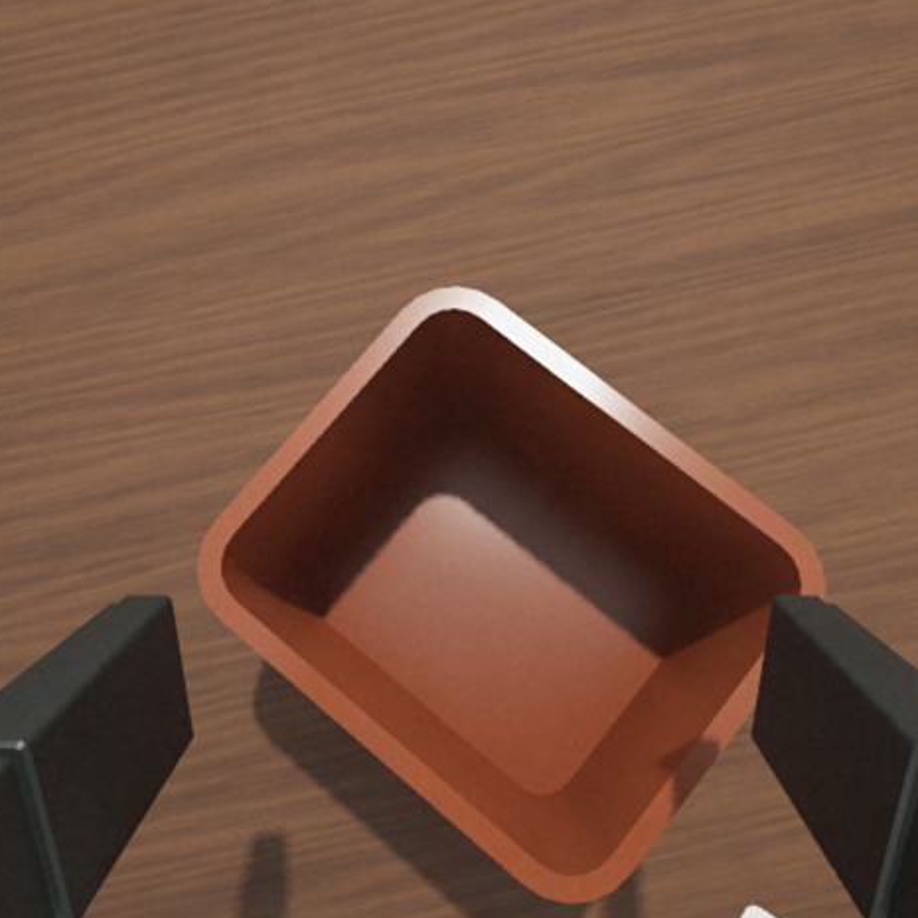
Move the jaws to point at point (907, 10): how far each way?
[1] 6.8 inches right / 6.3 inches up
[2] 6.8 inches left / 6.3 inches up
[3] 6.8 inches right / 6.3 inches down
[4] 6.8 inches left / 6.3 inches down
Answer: 1
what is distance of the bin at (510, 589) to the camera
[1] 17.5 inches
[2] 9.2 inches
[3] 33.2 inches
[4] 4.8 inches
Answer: 2
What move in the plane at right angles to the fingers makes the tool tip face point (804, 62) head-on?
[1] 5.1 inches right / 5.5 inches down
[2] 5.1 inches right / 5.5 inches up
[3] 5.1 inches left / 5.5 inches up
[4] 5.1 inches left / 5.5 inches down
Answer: 2
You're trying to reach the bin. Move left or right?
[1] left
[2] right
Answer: 2
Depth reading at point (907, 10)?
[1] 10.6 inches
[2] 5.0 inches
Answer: 1
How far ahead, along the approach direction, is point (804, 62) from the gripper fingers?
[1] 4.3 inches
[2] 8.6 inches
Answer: 2
